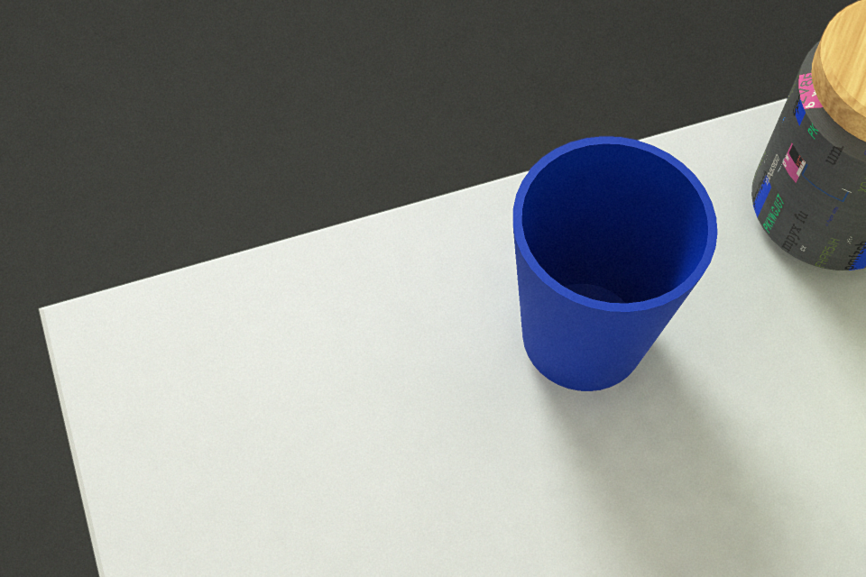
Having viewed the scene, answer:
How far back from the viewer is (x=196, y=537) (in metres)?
0.451

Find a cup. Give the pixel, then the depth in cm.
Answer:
[606,251], 47.9 cm

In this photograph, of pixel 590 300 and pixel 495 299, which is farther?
pixel 495 299

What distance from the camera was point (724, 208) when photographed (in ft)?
1.703

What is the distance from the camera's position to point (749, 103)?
1.421 m

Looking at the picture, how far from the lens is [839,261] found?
494 mm

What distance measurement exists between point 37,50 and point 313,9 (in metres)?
0.309

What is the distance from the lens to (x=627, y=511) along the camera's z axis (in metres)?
0.458

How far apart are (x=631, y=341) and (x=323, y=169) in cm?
96.6

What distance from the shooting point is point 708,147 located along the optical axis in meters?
0.533

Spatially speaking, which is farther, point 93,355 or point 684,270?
point 93,355

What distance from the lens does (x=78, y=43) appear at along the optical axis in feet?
4.729

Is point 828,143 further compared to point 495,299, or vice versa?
point 495,299

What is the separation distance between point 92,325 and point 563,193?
0.184m

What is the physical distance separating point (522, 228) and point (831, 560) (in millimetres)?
162

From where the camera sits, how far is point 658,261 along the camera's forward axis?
0.460 meters

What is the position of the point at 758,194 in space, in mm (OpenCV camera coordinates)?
(127, -37, 505)

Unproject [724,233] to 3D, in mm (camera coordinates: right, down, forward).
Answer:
(116, -22, 514)
